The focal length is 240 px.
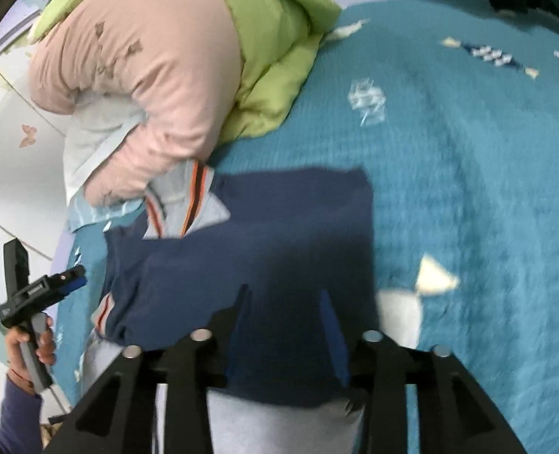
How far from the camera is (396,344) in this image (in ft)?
0.228

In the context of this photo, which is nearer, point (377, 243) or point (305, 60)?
point (377, 243)

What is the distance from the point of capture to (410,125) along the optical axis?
7.53 inches

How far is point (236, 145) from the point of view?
31.0 cm

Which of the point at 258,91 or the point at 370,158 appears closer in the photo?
the point at 370,158

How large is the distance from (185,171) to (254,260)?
0.502 feet

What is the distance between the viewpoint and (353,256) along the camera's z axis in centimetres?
16.9

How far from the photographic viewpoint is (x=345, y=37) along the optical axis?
12.99 inches

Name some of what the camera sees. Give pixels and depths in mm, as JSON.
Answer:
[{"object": "green quilt", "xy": [277, 60], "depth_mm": 271}]

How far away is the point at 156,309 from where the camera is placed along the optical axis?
0.228 meters

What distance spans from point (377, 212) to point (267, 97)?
0.669 ft

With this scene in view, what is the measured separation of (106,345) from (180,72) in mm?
415

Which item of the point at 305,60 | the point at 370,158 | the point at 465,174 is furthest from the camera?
the point at 305,60

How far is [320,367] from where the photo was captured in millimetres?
142

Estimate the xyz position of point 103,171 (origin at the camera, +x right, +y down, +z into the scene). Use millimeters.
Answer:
(-318, -102, 329)

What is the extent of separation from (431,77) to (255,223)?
0.277 meters

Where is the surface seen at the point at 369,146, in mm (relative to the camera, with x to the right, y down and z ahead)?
(85, -77, 205)

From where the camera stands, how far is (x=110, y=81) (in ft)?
0.647
